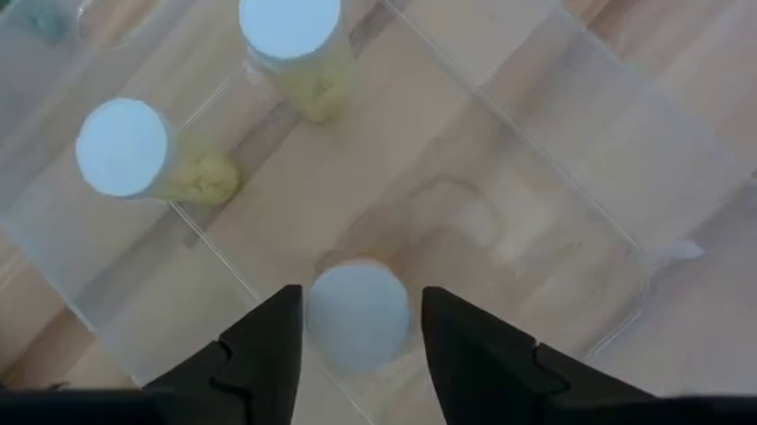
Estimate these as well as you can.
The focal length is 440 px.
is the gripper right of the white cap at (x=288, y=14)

yes

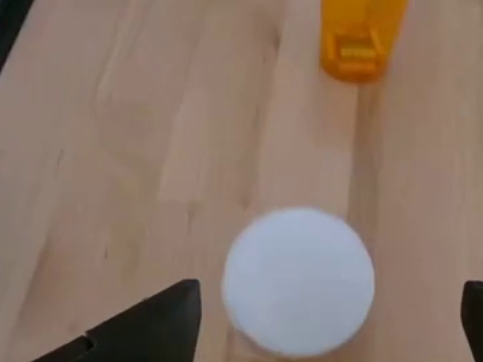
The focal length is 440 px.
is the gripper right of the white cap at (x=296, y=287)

yes

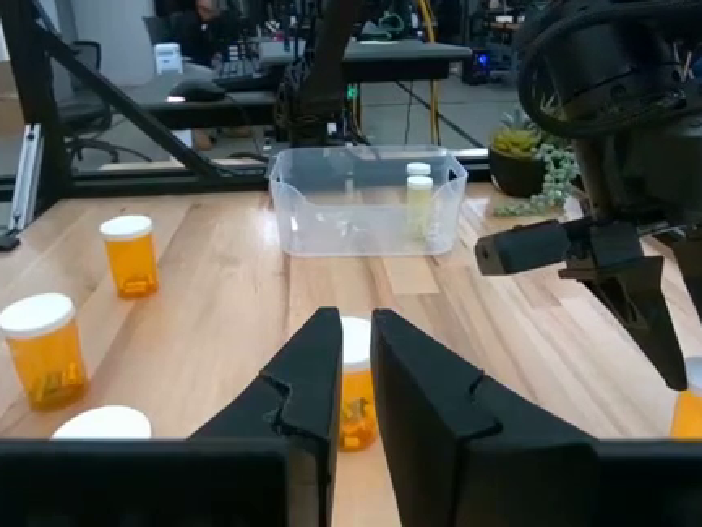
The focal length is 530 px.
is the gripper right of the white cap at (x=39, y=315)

yes

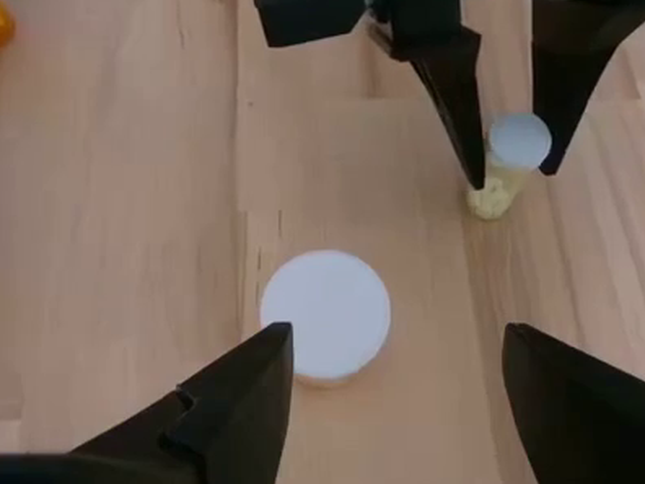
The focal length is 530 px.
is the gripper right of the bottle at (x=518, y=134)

no

